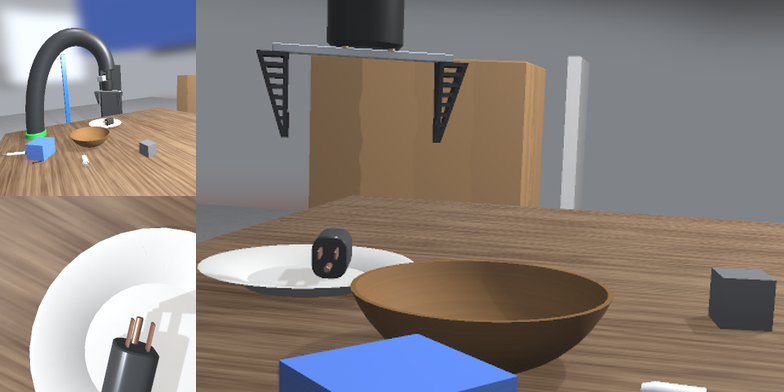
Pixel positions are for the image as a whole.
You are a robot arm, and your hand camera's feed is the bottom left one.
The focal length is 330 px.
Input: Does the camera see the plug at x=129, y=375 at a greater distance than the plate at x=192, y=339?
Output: no
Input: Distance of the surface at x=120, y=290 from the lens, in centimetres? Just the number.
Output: 22.2
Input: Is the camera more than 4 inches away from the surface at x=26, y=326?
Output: yes
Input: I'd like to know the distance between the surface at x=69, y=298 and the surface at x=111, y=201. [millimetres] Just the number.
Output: 70
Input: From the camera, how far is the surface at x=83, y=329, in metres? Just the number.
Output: 0.223
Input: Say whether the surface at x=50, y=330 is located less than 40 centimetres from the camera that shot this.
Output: yes
